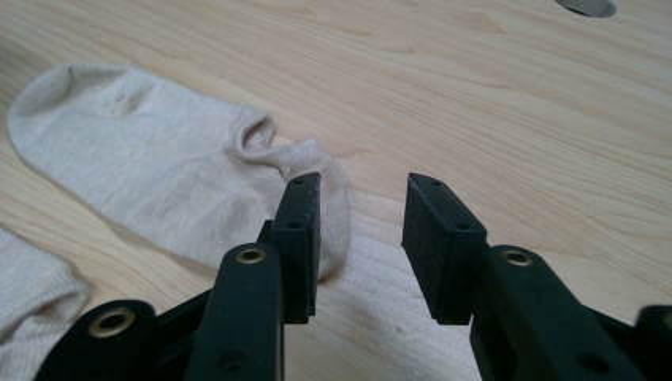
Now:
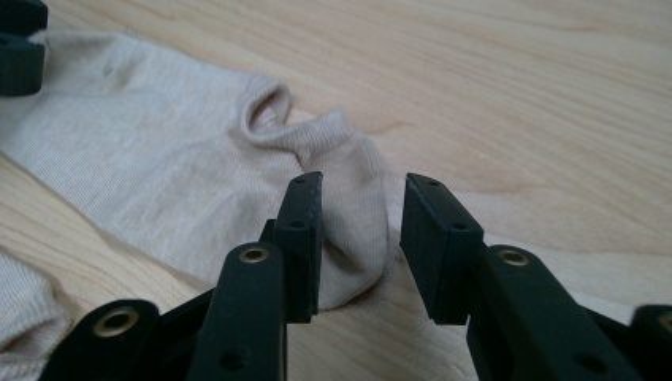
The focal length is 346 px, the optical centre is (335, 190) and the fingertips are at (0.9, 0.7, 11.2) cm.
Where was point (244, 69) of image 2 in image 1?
[236, 102]
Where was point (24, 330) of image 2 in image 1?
[49, 301]
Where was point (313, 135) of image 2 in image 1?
[293, 155]
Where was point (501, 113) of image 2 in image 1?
[438, 145]
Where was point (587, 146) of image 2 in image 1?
[498, 172]
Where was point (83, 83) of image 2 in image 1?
[98, 106]
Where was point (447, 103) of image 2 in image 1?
[397, 136]
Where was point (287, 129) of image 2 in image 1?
[273, 149]
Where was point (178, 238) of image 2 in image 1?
[181, 232]
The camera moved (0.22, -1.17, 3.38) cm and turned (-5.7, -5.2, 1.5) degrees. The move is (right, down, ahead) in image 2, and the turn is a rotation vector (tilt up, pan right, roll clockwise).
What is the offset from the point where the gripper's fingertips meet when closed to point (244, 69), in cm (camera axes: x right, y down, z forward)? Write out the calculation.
In image 1: (236, 102)
Lens distortion: small
Corrected for the turn = (236, 102) rotated by (5.7, 5.2, -1.5) degrees = (264, 69)
Parallax in x = 264 - 244 = 20 px
Pixels from centre = 264 - 335 = -71 px
Depth = (focal length * move right - pixels from centre * move ahead) / parallax = (346 * 0.22 - (-71) * 3.38) / 20 = (76.12 - (-239.98)) / 20 = 316.1 / 20 = 15.8 cm
Right of the camera = (x - centre x) * depth / focal length = (244 - 335) * 15.8 / 346 = -4.2 cm
Down from the camera = (y - centre y) * depth / focal length = (69 - 190) * 15.8 / 346 = -5.5 cm
From the fingertips = (right, down, depth) - fingertips = (-4.2, -5.5, 15.8) - (0.9, 0.7, 11.2) = (-5.1, -6.2, 4.6) cm
Between the fingers? no
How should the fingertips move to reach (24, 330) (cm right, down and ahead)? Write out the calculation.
In image 1: (49, 301)
Lens distortion: small
Corrected for the turn = (49, 301) rotated by (5.7, 5.2, -1.5) degrees = (107, 265)
Parallax in x = 107 - 24 = 83 px
Pixels from centre = 107 - 335 = -228 px
Depth = (focal length * move right - pixels from centre * move ahead) / parallax = (346 * 0.22 - (-228) * 3.38) / 83 = (76.12 - (-770.64)) / 83 = 846.76 / 83 = 10.2 cm
Right of the camera = (x - centre x) * depth / focal length = (24 - 335) * 10.2 / 346 = -9.2 cm
Down from the camera = (y - centre y) * depth / focal length = (330 - 190) * 10.2 / 346 = 4.1 cm
From the fingertips = (right, down, depth) - fingertips = (-9.2, 4.1, 10.2) - (0.9, 0.7, 11.2) = (-10.1, 3.4, -1.0) cm
Between the fingers? no
